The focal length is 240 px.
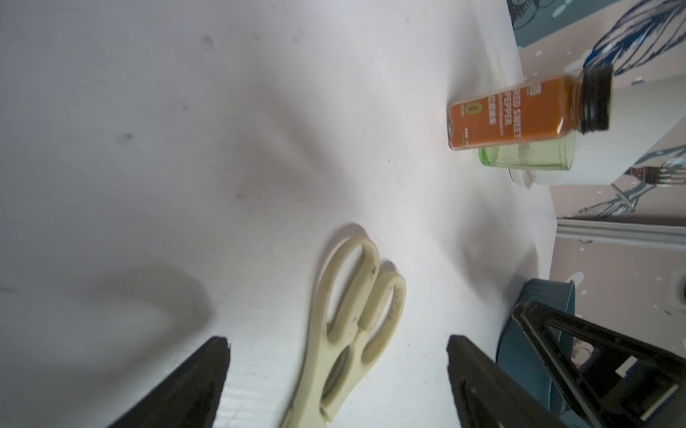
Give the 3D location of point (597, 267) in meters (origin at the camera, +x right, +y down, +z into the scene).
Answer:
(0.698, 0.148, 0.646)

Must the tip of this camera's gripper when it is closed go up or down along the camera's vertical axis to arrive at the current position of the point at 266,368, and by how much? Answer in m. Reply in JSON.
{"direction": "down", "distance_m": 0.026}

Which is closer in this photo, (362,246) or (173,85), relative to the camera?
(173,85)

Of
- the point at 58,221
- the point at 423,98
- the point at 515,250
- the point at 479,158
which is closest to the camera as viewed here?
the point at 58,221

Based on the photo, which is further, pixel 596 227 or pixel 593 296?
pixel 596 227

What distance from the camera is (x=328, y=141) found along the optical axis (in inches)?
5.57

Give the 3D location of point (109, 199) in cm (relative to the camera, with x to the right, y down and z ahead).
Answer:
(-7.9, -0.3, 8.2)

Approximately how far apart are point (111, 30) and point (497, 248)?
42.6 centimetres

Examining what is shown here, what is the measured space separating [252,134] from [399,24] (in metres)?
0.146

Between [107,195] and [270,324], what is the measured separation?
3.35 inches

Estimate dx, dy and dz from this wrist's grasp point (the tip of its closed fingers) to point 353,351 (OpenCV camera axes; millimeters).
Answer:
(9, 35, 58)

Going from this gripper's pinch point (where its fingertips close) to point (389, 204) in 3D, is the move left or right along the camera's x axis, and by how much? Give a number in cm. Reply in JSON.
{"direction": "right", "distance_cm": 3.9}

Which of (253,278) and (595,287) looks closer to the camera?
(253,278)

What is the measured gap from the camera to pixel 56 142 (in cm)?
7.4

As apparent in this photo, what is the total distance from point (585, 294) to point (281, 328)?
0.858m

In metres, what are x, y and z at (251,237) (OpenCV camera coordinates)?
(-0.042, 0.012, 0.115)

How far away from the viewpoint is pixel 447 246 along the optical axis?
0.249 metres

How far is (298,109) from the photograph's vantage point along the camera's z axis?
0.420 feet

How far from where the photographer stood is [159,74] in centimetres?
8.9

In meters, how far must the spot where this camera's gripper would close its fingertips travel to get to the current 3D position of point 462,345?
0.045

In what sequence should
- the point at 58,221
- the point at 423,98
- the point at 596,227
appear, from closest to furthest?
the point at 58,221
the point at 423,98
the point at 596,227

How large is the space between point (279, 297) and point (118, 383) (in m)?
0.065

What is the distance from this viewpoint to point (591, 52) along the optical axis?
0.390 m

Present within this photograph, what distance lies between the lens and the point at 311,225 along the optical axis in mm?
137

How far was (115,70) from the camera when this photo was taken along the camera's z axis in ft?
0.267

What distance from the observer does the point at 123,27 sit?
0.082 m
